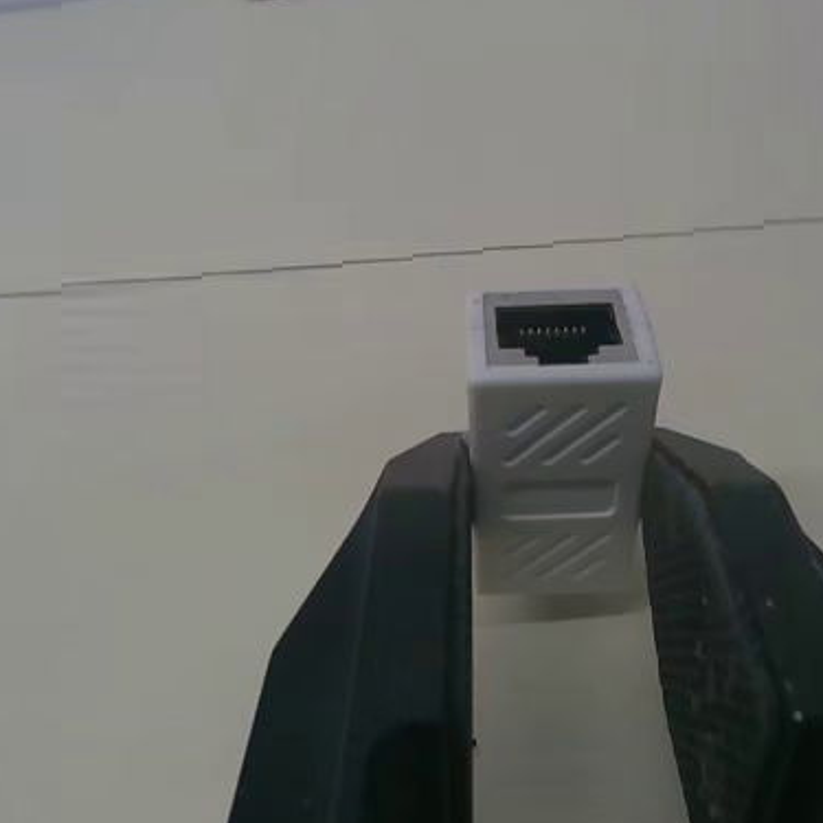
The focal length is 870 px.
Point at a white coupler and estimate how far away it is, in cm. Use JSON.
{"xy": [554, 426], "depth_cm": 9.2}
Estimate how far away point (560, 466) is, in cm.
9.5
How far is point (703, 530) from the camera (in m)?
0.073
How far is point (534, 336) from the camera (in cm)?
9.5
